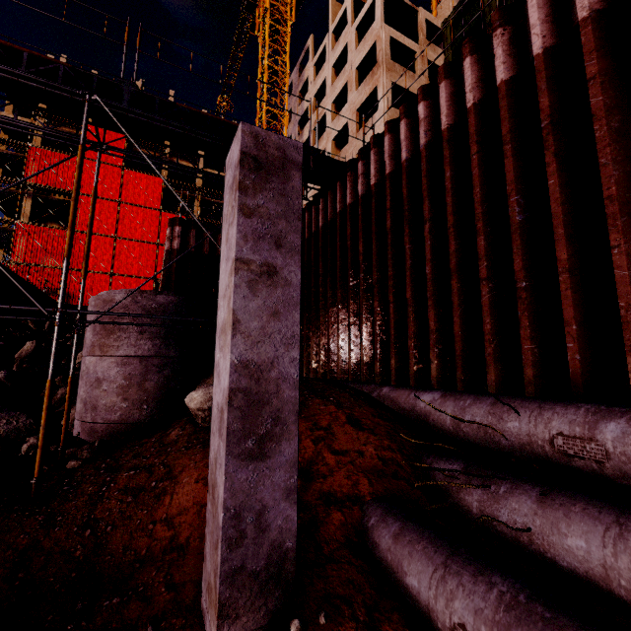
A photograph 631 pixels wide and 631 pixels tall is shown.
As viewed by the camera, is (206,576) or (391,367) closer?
(206,576)

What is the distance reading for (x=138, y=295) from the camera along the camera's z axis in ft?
24.8

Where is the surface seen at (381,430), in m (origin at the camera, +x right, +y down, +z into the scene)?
(0.90, 1.58, 4.34)

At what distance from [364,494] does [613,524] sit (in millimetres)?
1964

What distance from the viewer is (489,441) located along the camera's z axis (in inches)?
142

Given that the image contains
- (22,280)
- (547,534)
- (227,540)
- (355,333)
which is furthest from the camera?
(22,280)

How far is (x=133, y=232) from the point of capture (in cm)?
3412

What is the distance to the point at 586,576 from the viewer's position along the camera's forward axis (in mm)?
2287

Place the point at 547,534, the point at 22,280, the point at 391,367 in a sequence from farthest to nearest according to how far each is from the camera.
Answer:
the point at 22,280 → the point at 391,367 → the point at 547,534

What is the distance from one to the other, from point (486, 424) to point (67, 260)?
21.3 feet

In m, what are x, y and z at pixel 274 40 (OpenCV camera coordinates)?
(-4.51, -30.27, 34.78)

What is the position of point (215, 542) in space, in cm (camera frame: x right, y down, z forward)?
(-75, 171, 238)

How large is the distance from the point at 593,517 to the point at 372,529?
170cm

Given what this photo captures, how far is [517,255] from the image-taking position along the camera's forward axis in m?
4.18

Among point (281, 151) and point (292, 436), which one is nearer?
point (292, 436)

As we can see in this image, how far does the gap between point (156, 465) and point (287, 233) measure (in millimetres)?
4326

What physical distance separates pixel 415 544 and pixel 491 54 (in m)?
6.56

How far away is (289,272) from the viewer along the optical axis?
9.16 feet

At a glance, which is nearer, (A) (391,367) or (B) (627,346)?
(B) (627,346)

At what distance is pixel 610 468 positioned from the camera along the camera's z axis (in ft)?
8.75

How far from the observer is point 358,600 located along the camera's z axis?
2412 millimetres

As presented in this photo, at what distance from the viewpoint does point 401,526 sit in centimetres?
273

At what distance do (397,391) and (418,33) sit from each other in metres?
33.6
